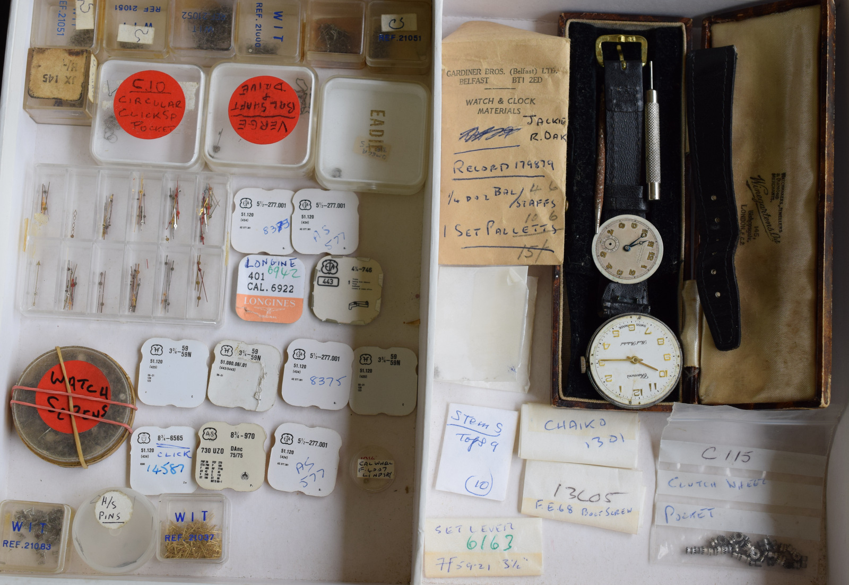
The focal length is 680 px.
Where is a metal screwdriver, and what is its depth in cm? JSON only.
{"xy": [652, 138], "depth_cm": 31.4}
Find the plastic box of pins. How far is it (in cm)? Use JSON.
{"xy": [125, 244], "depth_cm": 30.7}
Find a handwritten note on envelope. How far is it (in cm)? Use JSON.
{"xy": [503, 146], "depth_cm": 31.5}
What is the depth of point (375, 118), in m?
0.312
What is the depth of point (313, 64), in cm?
32.0
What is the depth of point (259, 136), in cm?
31.0
